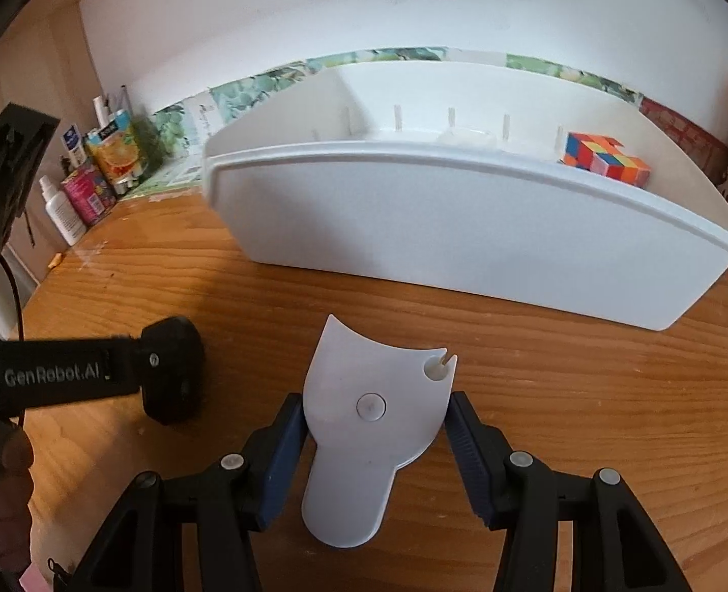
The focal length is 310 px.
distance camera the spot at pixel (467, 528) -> Roughly 9.4 centimeters
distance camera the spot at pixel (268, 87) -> Roughly 31.6 centimeters
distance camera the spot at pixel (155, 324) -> Roughly 15.4 centimeters
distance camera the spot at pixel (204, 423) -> Roughly 13.8 centimeters
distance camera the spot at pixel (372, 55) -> Roughly 26.3 centimeters
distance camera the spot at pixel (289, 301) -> Roughly 18.2 centimeters
